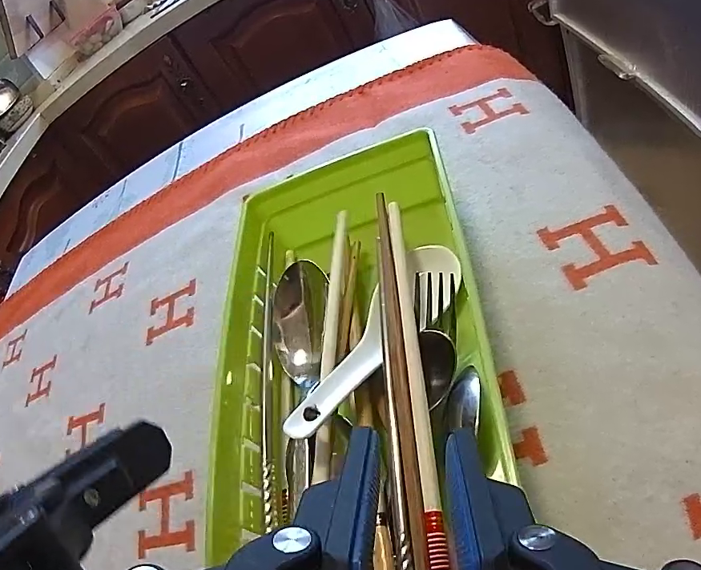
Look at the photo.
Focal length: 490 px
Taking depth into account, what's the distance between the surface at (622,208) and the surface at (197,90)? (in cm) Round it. 94 cm
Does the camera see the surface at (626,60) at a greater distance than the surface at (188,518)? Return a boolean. True
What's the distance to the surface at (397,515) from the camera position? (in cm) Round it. 17 cm
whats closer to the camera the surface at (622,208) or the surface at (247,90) The surface at (622,208)
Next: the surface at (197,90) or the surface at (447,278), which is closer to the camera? The surface at (447,278)
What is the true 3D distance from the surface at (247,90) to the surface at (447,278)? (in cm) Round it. 90 cm
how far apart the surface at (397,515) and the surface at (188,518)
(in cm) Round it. 13 cm
